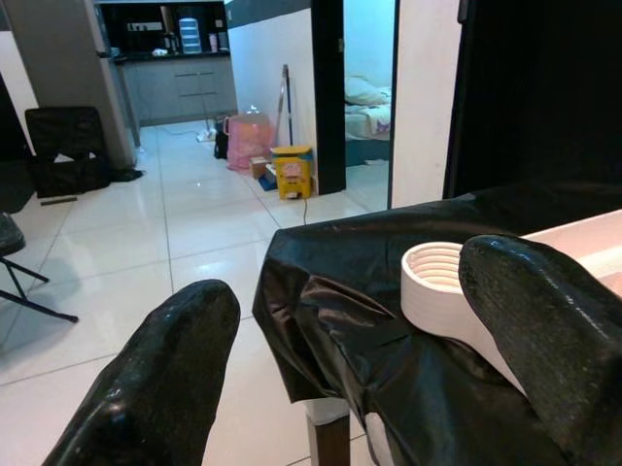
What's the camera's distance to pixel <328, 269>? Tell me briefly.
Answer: The camera depth at pixel <328, 269> is 32.1 cm.
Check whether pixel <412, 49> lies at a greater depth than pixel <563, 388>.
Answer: Yes
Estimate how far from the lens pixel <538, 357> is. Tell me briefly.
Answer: Pixel <538, 357> is at a depth of 7.4 cm.
